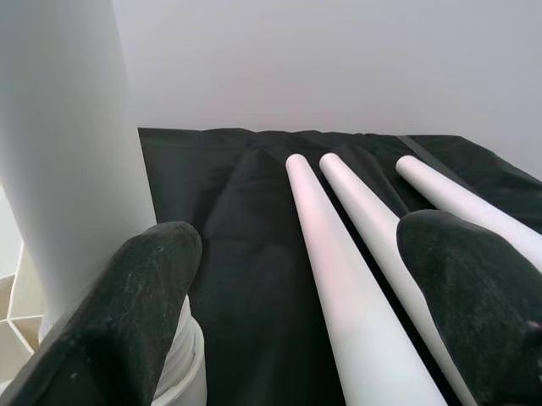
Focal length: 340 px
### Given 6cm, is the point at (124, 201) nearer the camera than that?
no

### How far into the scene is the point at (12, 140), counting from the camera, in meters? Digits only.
0.066

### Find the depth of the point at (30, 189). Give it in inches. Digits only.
2.8

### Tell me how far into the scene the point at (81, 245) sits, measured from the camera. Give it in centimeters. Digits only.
8.0

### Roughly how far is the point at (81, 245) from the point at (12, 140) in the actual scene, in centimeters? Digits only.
2.7

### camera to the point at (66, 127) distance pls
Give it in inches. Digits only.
2.9

